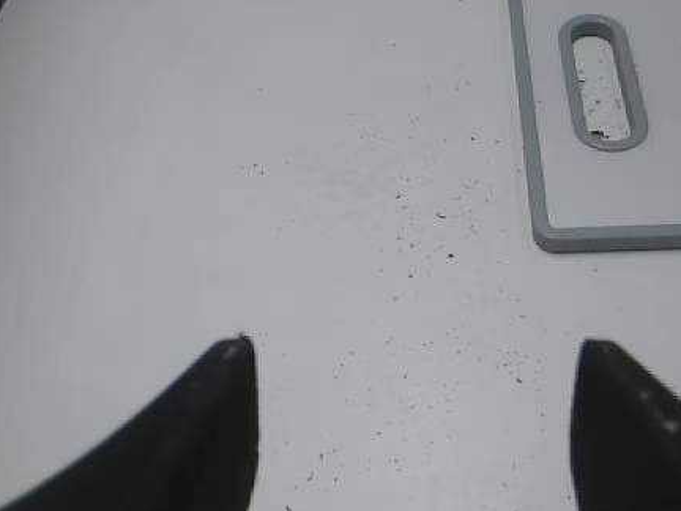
<question>So which is further, the surface at 219,372 or the surface at 577,33?</question>
<answer>I think the surface at 577,33.</answer>
<question>How far is the surface at 130,40 from me, looking through this camera?</question>
<answer>About 525 millimeters from the camera.</answer>
<question>Find the depth of the board located at 546,119.</question>
<answer>423 millimeters from the camera.</answer>
<question>Is the surface at 325,68 located more distant from the camera compared to the surface at 541,459?</question>
<answer>yep</answer>
